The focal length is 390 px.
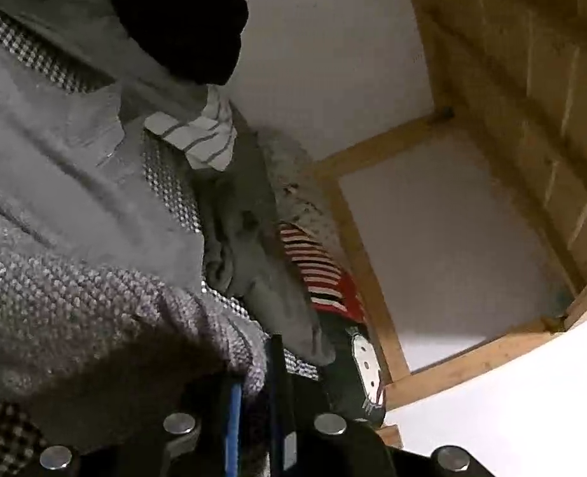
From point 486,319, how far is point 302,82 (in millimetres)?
1198

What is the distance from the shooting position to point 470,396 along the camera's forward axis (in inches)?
50.67

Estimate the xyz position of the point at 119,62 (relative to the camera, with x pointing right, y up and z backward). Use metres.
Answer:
(-0.254, 0.270, -0.506)

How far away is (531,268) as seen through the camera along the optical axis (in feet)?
4.545

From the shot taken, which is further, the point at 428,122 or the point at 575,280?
the point at 428,122

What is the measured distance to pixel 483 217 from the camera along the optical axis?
157.0cm

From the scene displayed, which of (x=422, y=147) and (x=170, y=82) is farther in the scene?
(x=422, y=147)

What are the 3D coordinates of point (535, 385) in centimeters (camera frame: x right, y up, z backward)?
(93.2, -53.4, -120.9)

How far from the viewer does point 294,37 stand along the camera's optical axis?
136.0 centimetres

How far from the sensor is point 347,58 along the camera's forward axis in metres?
1.492

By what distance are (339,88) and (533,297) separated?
1.177m

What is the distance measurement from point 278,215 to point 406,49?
94.6cm

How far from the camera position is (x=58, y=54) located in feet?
1.347

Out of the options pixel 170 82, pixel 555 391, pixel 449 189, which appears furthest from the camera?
pixel 449 189

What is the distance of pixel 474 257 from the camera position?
4.936ft

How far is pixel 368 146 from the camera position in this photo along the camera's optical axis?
189.4 centimetres

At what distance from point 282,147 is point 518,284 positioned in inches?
43.44

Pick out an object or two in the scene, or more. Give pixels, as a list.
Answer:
- grey knit sweater (8, 241)
